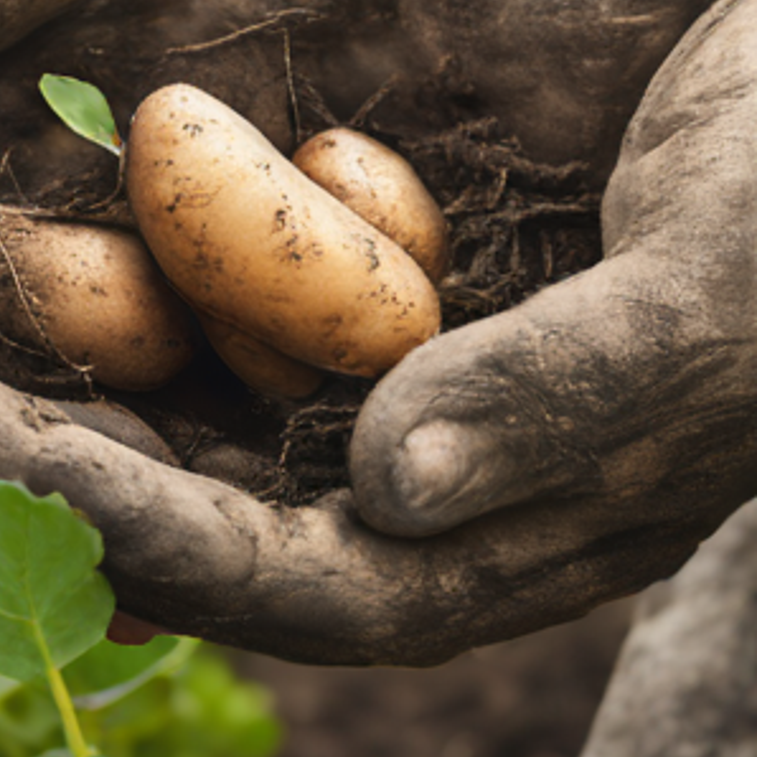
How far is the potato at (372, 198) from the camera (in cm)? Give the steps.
Edges: (301, 144), (446, 267)
Actual size ≈ 3.6 cm
Size in pixels = √((446 − 301)² + (267 − 144)²) = 190 px
Focal length ≈ 3950 px
Distance = focal length × actual size ÷ size in pixels = 3950 × 3.6 ÷ 190 = 74.8 cm
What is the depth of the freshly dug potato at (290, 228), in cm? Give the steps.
Edges: (138, 105), (424, 341)
Actual size ≈ 6.8 cm
Size in pixels = √((424 − 138)² + (341 − 105)²) = 371 px
Distance = focal length × actual size ÷ size in pixels = 3950 × 6.8 ÷ 371 = 72.4 cm
